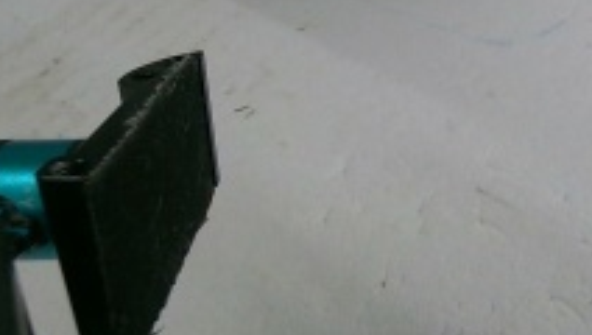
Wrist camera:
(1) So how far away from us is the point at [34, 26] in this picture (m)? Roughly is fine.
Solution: 0.26 m
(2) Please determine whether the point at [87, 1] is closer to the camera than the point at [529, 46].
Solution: no
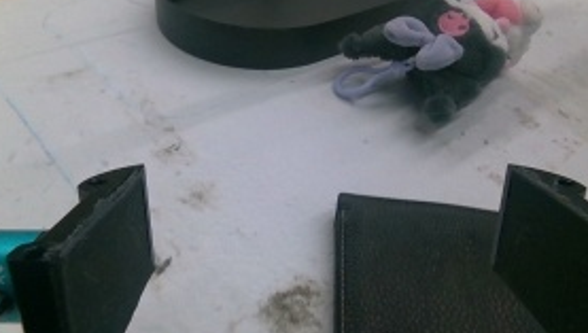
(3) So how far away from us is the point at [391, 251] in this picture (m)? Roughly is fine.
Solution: 0.19 m
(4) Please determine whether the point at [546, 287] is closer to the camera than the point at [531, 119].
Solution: yes
